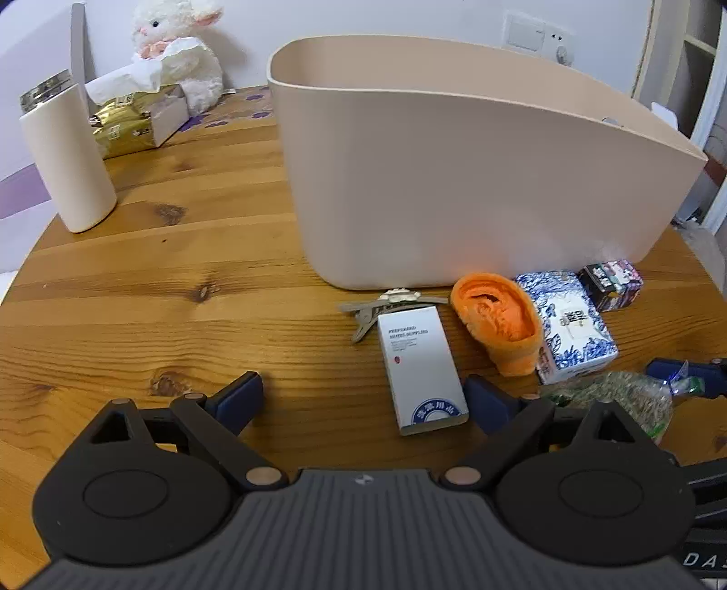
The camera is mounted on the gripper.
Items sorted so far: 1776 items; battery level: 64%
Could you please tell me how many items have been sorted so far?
1776 items
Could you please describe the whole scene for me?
A wooden table holds a large open bin, with a few small boxes, a hair clip and other little items in front of it. A plush toy, a packet and a cylindrical container sit towards the back left. Dark gripper jaws reach in from the bottom of the view.
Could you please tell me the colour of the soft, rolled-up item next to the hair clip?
The soft, rolled-up item is orange.
depth from camera for the gold-wrapped tissue box at (132, 123)
About 31.6 centimeters.
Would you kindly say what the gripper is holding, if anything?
The gripper doesn't appear to be holding anything, as its jaws are open around a small upright carton.
Estimate how far from the lens the orange sock at (500, 318) is.
Roughly 16.5 centimeters.
hey which is further back, the cartoon box at (611, 284) or the large beige bin at (455, 182)
The cartoon box is farther.
